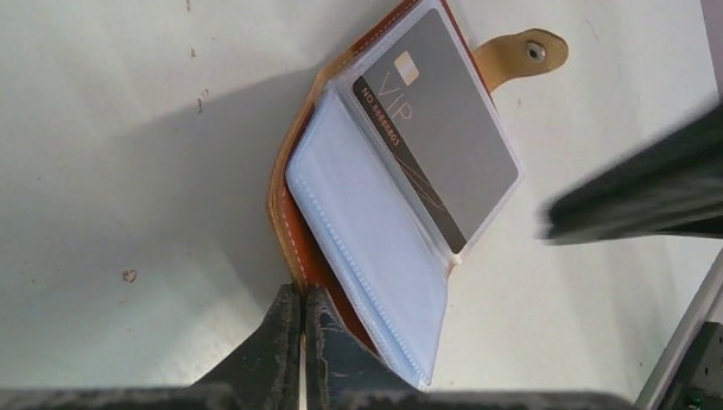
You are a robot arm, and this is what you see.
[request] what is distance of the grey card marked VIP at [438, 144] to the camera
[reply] 20.6 cm
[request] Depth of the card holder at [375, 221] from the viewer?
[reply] 17.2 cm
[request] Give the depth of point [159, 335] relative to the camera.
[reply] 14.4 cm
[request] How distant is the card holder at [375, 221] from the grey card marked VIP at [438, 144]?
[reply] 5.2 cm
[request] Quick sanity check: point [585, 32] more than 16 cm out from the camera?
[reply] yes
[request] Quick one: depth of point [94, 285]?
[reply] 13.3 cm
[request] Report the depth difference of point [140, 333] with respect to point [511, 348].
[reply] -12.1 cm
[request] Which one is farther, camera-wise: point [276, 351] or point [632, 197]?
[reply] point [632, 197]
